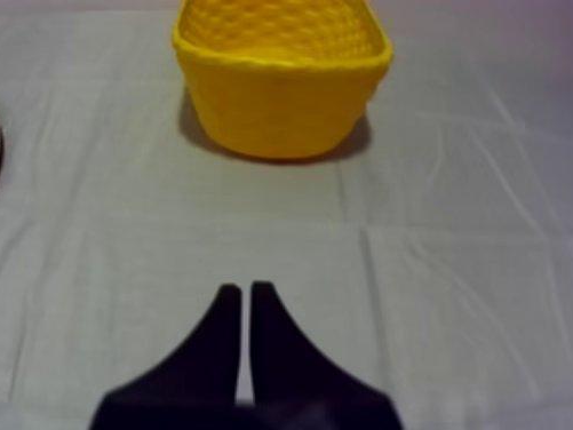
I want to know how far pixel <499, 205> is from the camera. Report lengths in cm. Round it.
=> Its depth is about 40 cm.
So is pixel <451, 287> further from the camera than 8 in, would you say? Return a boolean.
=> true
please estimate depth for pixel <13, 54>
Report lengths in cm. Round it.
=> Approximately 46 cm.
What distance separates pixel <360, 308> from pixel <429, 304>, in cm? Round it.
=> Roughly 5 cm.
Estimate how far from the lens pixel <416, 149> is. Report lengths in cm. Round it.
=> Around 43 cm.
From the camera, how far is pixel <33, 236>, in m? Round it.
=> Roughly 0.30 m from the viewpoint.
